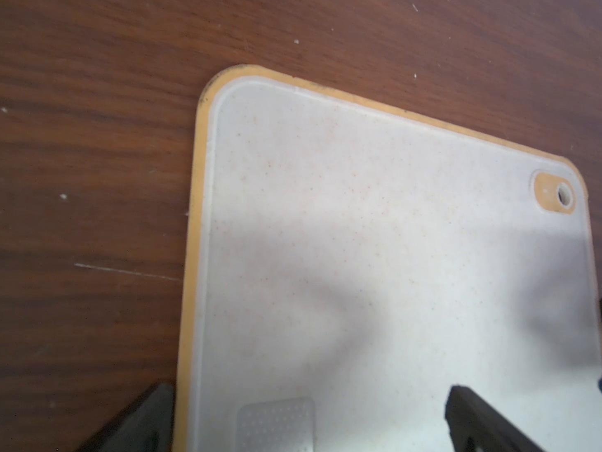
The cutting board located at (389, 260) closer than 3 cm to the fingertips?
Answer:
no
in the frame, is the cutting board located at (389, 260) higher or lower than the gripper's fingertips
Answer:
higher
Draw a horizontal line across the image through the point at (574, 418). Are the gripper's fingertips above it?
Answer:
yes
